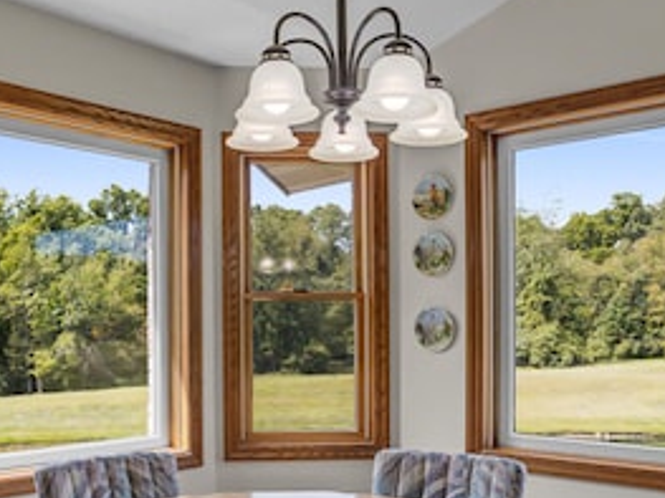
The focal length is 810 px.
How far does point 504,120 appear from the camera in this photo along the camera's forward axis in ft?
12.0

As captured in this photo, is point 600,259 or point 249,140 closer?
point 249,140

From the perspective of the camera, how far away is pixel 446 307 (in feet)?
12.2

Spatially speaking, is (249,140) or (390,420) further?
(390,420)

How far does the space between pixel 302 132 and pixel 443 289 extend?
0.97 m

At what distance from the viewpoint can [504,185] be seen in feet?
12.4

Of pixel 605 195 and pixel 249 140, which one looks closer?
pixel 249 140

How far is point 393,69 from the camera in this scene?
186 cm

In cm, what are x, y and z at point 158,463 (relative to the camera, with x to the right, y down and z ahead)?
(-62, 76, 275)

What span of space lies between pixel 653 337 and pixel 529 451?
682 mm

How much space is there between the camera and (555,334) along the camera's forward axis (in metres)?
3.62

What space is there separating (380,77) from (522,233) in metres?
2.06

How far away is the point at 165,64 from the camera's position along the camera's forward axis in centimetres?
363

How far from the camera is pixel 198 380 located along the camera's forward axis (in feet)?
11.7

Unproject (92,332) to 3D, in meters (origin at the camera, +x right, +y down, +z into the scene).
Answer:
(-1.05, 0.37, 3.42)

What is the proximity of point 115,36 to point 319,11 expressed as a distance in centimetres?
85

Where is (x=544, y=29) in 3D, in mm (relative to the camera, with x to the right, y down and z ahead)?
(855, -882, 3578)

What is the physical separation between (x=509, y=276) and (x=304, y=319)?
949mm

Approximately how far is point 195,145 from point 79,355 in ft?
3.56

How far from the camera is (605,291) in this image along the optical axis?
3529 mm

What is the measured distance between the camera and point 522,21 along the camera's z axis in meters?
3.64
